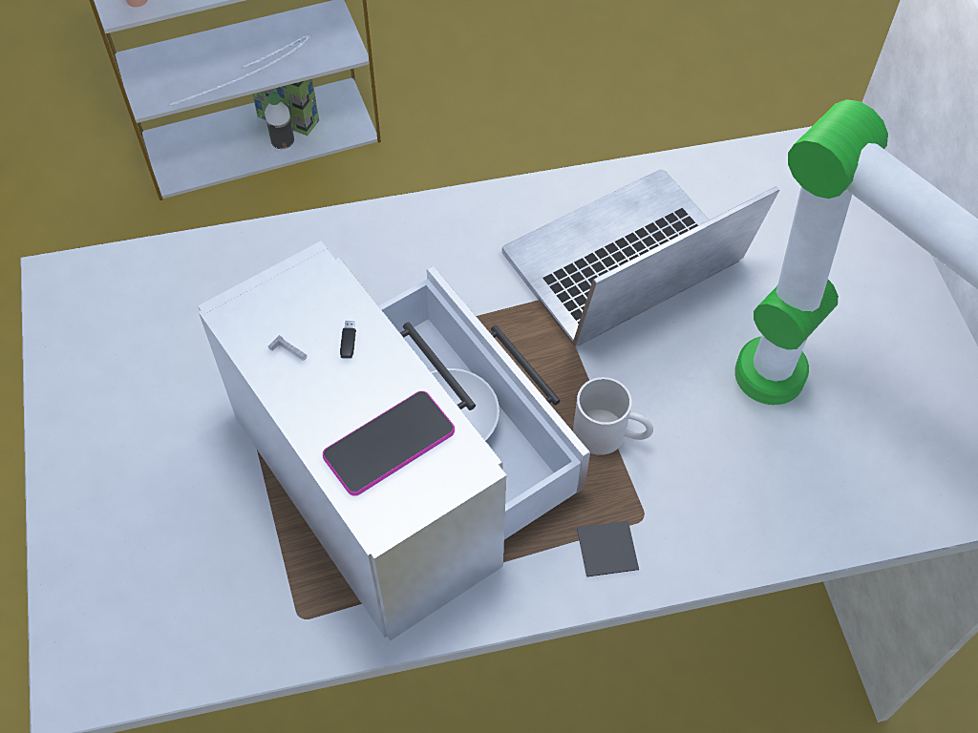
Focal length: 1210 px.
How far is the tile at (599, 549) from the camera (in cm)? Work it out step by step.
True size ≈ 6.9 cm
Edges: (582, 552), (633, 545)
Size in the image = sqrt((633 - 582)^2 + (552 - 545)^2) = 51 px
Depth = focal length * true size / size in the image = 1210 * 6.9 / 51 = 163.7 cm
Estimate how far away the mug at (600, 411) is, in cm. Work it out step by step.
True size ≈ 9.4 cm
Edges: (582, 385), (622, 441)
Size in the image = sqrt((622 - 582)^2 + (441 - 385)^2) = 69 px
Depth = focal length * true size / size in the image = 1210 * 9.4 / 69 = 164.8 cm
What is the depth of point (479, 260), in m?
1.871
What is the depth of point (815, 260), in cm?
148.6
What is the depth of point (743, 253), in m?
1.845
